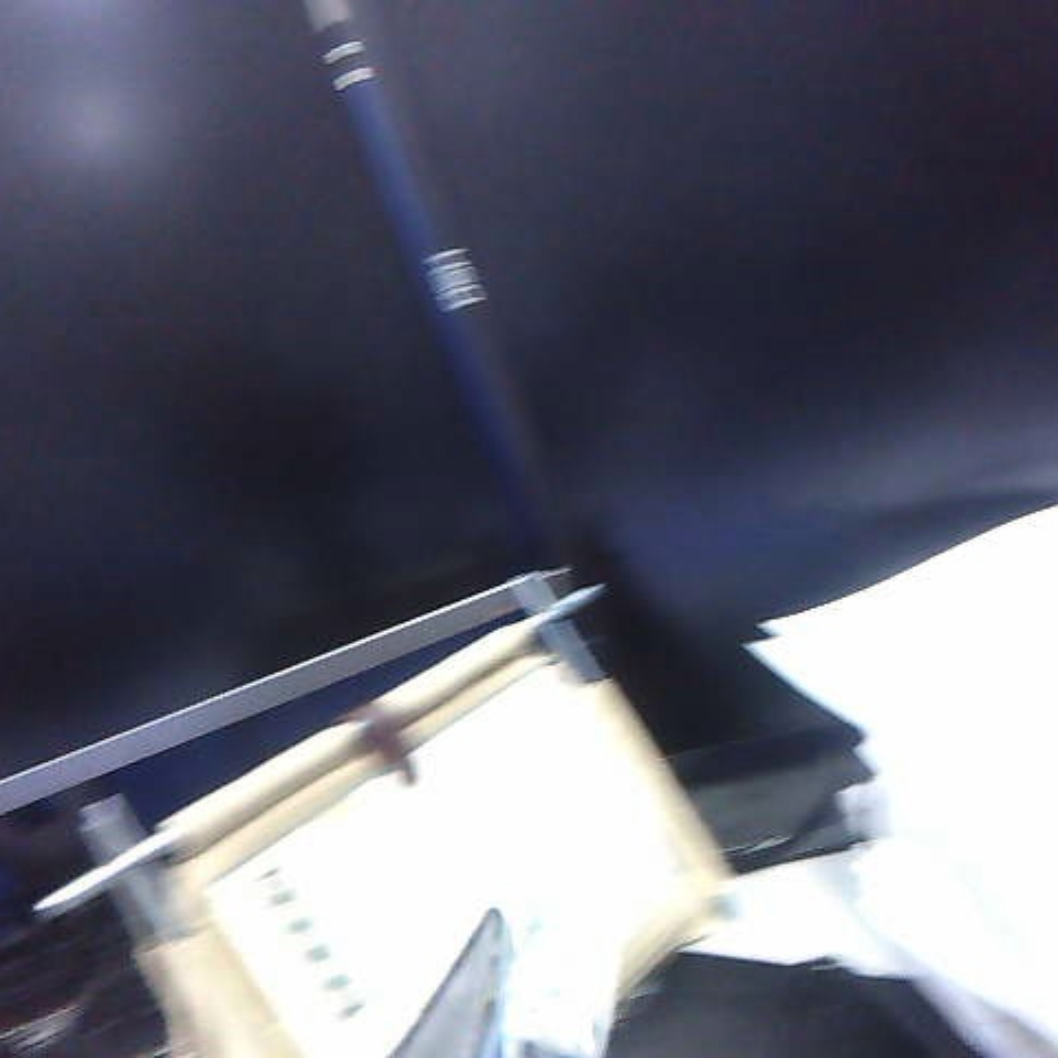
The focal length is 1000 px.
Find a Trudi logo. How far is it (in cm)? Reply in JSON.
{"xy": [455, 285], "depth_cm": 48.9}
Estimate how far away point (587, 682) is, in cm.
46.3
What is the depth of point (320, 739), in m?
0.39
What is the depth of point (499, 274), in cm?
48.2
